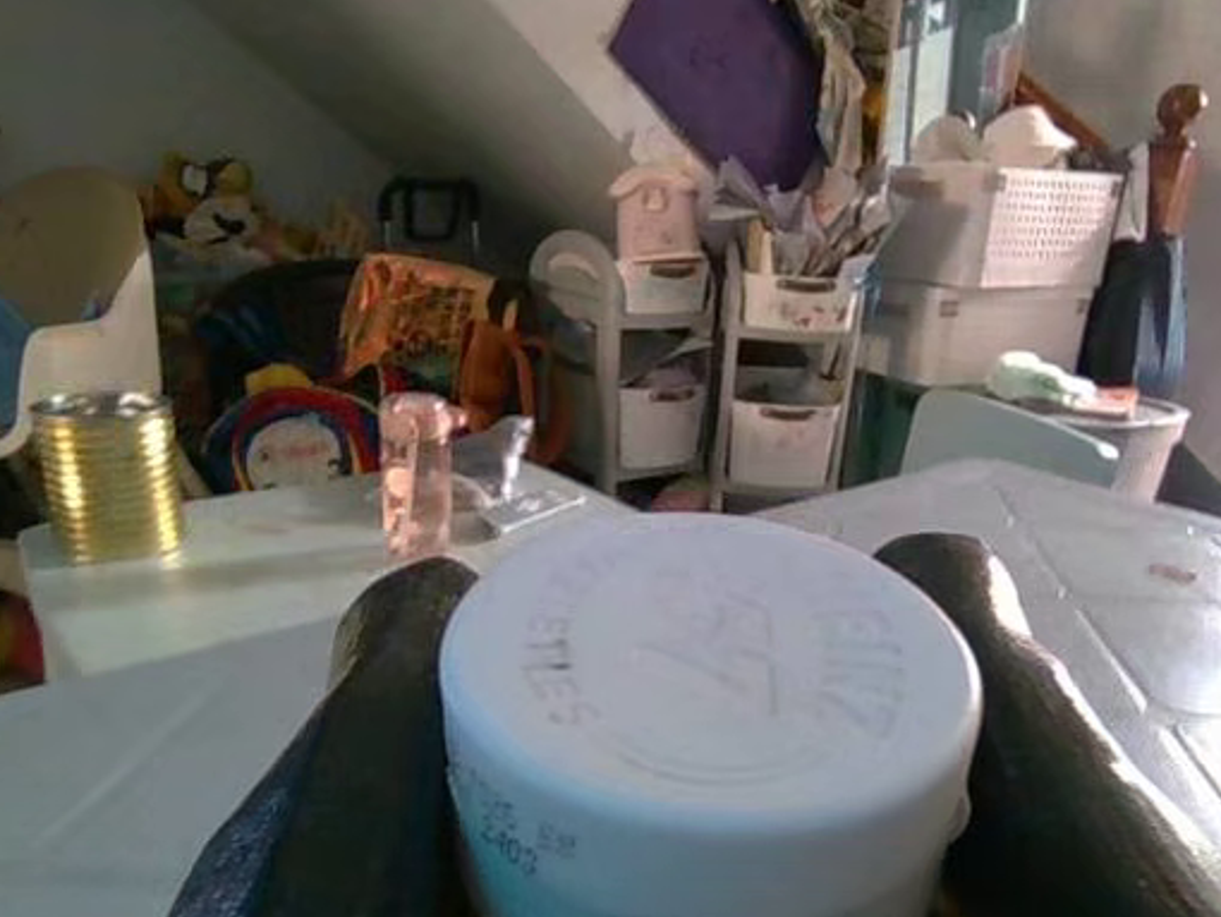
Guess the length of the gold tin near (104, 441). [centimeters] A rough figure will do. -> Looks like 17 cm.
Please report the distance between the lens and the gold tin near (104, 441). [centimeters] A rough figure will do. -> Somewhere near 98 cm.
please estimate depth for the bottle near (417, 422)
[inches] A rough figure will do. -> I'd say 42 in.
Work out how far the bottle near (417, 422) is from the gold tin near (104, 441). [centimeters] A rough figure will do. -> Roughly 32 cm.
